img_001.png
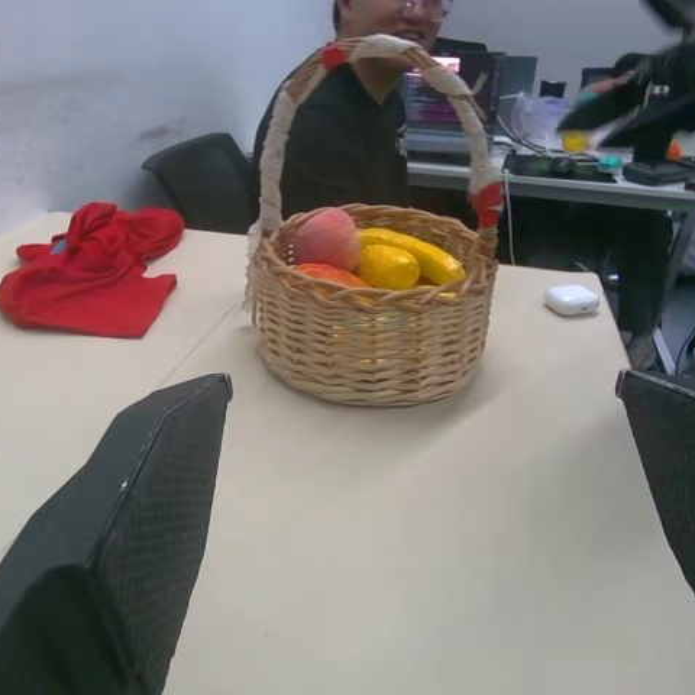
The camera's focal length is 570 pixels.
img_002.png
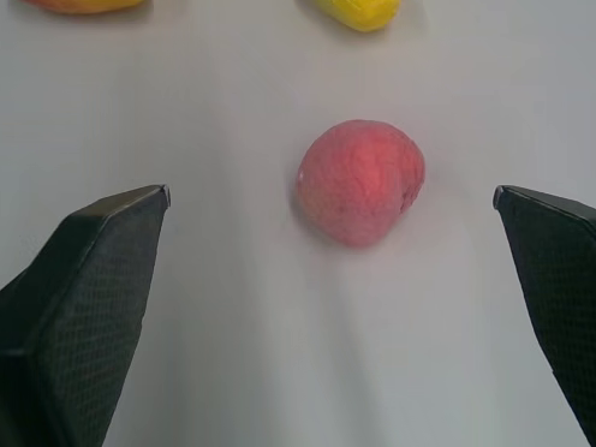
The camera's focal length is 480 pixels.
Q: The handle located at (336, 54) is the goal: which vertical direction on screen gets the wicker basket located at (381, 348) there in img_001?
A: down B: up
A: B: up
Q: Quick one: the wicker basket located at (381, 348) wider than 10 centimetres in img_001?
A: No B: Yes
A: B: Yes
